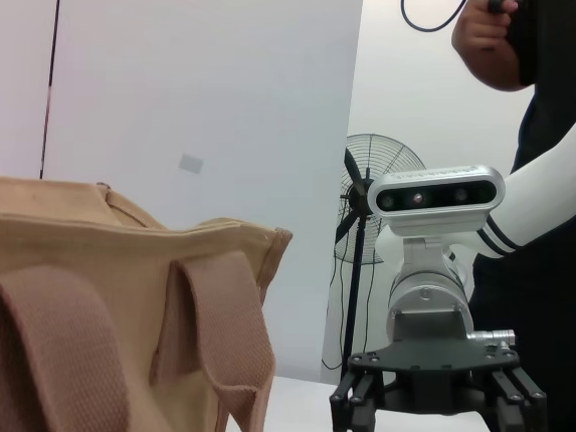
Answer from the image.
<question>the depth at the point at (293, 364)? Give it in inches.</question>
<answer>32.4 in.</answer>
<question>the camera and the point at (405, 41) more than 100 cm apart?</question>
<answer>Yes.</answer>
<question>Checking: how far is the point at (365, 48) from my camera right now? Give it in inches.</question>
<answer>108.6 in.</answer>
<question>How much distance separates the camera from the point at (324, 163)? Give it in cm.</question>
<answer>81.0 cm.</answer>
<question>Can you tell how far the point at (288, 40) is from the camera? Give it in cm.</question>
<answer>80.5 cm.</answer>
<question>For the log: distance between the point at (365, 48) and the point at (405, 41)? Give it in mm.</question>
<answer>179 mm.</answer>
